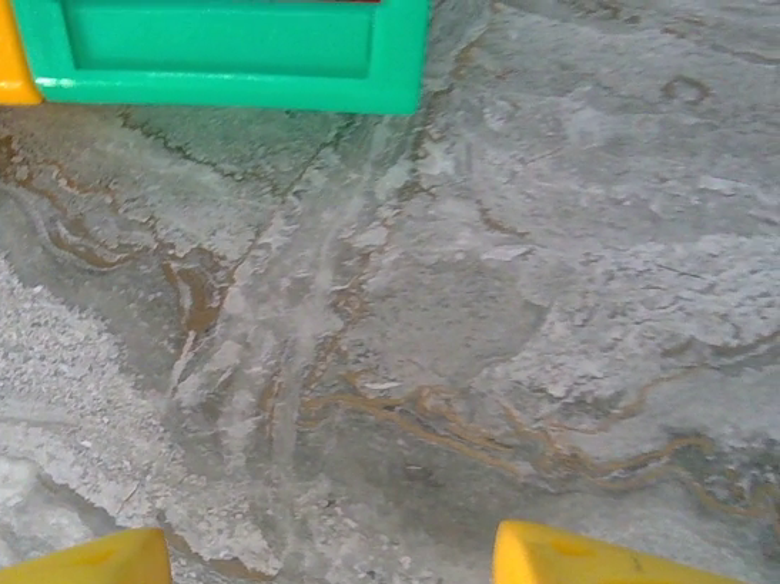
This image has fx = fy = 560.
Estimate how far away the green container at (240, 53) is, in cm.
16.9
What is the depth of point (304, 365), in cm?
17.4
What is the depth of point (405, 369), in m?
0.171
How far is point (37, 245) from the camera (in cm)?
19.6
